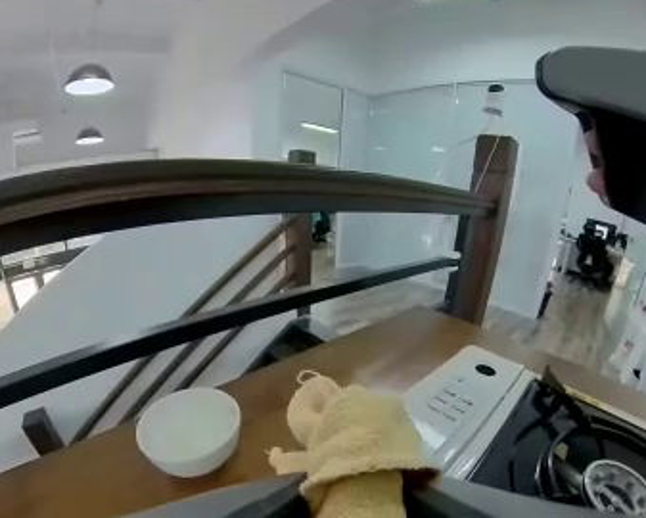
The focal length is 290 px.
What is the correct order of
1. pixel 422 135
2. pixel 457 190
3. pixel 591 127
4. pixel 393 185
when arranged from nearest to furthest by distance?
pixel 591 127, pixel 393 185, pixel 457 190, pixel 422 135

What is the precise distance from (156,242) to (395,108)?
3.303m

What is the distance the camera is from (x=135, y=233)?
5.339 ft

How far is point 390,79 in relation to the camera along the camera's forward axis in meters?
3.578

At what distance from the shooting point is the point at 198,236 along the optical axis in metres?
1.870

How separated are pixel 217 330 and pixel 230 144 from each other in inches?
129.11

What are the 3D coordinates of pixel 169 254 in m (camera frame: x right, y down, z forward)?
(-0.968, -0.060, 1.768)

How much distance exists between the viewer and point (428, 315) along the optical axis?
614 mm

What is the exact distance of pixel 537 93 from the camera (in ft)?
7.796

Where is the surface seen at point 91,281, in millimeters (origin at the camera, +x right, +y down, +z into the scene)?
(-1355, 61, 1481)

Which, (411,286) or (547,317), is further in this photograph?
(411,286)

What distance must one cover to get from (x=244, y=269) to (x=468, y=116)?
285.7 cm

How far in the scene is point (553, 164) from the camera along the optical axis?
2.342 m

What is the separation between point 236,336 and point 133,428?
1890mm

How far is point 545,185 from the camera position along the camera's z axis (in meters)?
2.413

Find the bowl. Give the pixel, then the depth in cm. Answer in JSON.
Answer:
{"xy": [190, 428], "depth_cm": 24.8}

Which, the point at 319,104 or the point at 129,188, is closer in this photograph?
the point at 129,188

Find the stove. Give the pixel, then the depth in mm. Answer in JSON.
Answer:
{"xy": [495, 401], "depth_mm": 209}

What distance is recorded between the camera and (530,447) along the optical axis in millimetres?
153

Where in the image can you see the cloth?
(355, 436)
